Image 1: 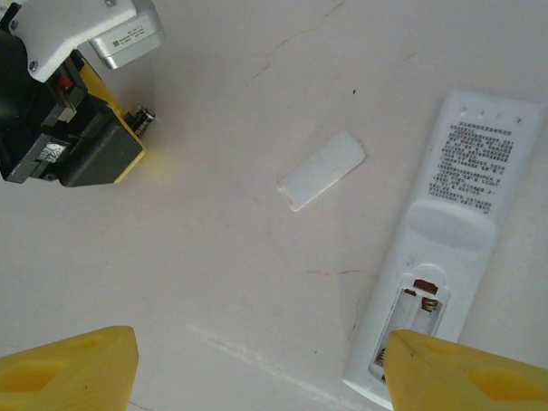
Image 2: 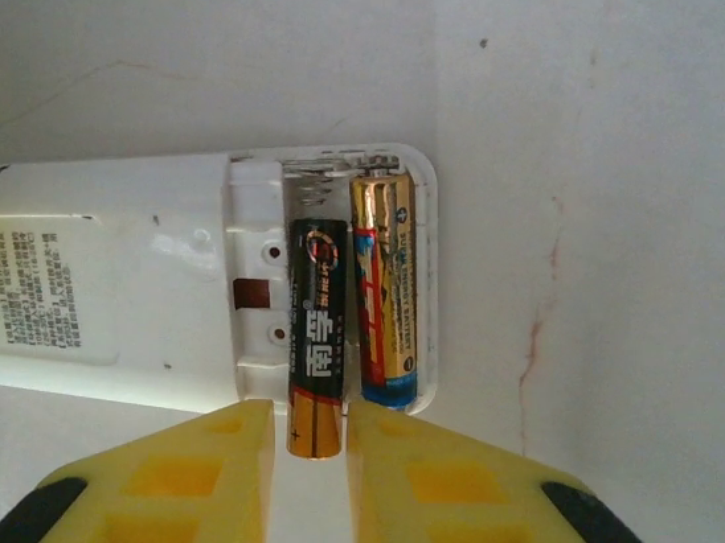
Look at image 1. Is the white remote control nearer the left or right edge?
right
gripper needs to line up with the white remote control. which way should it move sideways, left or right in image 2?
left
